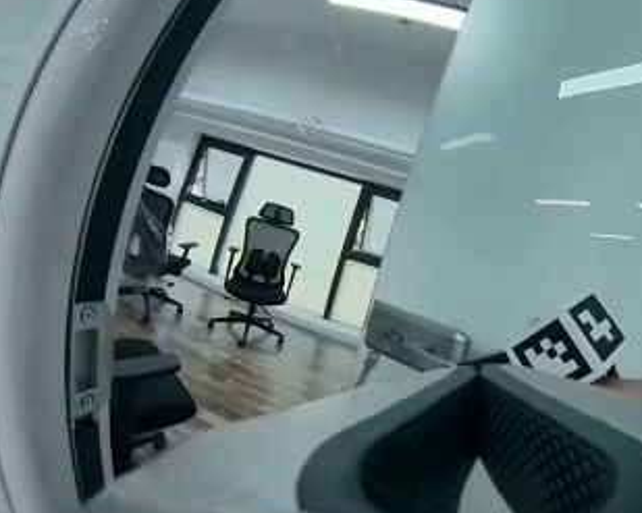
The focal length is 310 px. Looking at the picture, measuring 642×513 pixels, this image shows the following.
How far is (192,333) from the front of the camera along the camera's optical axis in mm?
2556

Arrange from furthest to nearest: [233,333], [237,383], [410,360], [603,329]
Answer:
[233,333] → [237,383] → [410,360] → [603,329]

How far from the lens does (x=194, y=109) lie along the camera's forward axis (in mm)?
3529

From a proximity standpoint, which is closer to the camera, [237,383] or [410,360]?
[410,360]

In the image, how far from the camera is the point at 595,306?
0.665 feet

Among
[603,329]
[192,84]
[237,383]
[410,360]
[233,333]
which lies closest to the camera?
[603,329]

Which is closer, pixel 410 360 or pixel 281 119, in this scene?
pixel 410 360

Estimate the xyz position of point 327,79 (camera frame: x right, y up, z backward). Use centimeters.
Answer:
(-4.8, 191.4, -325.2)

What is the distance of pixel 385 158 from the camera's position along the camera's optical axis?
119.27 inches

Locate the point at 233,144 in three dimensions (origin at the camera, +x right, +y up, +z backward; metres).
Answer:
(-1.136, 1.333, -3.985)

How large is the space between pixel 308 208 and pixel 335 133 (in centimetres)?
101.9

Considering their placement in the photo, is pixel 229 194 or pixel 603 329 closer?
pixel 603 329

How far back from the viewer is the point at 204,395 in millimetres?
1870

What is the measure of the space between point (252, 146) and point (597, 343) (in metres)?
3.89

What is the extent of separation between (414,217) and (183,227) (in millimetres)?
4089

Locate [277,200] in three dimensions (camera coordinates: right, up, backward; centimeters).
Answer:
(-51.6, 63.4, -380.8)

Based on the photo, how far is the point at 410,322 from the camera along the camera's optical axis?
0.43 m

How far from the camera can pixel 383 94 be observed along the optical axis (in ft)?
10.01

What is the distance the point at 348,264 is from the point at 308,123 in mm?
1518

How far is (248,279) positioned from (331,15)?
103.17 inches

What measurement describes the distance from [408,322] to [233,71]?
161.21 inches

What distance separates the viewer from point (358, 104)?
3.14 m

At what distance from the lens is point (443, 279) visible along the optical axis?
0.44 metres
